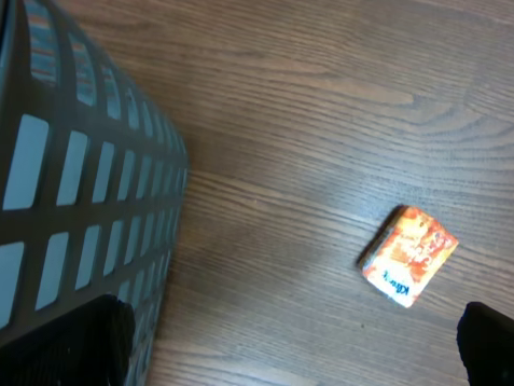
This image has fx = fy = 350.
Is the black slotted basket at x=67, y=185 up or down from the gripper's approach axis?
Up
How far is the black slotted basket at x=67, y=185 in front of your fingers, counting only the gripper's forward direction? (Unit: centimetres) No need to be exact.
4 cm
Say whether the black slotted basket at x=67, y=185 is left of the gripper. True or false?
True
